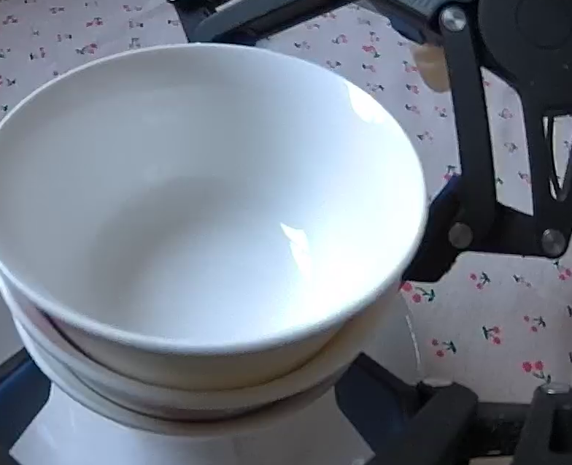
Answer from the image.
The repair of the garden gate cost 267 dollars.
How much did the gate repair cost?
The gate repair cost 267 dollars.

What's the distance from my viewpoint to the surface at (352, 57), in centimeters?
approx. 43.9 cm

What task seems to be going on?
Stacking or unstacking dishes

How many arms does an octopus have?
Eight arms

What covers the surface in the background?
It is covered by a pale cloth with a small red cherry-like print.

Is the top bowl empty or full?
Empty

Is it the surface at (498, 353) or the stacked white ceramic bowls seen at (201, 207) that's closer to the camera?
the stacked white ceramic bowls seen at (201, 207)

